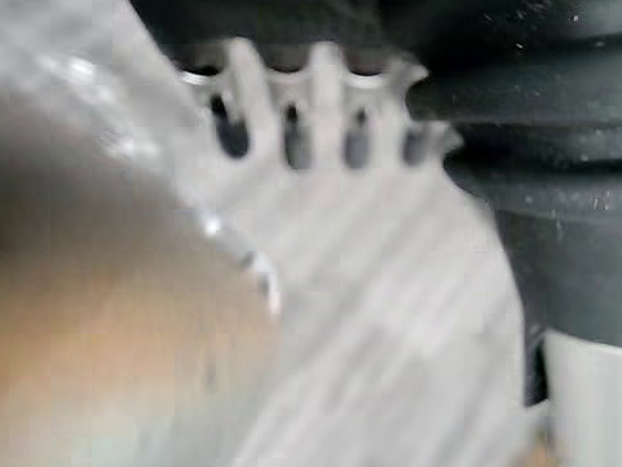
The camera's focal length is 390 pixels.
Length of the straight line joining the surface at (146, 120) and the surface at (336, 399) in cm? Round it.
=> 51 cm
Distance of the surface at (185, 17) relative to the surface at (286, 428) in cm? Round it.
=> 63 cm
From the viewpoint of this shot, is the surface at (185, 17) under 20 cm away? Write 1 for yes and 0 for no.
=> 1
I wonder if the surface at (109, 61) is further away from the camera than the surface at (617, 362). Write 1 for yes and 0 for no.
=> 1
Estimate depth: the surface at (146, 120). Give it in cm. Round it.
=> 52 cm
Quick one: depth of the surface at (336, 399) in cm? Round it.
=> 64 cm
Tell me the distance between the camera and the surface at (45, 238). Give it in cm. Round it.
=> 6 cm
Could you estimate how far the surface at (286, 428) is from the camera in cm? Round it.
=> 61 cm
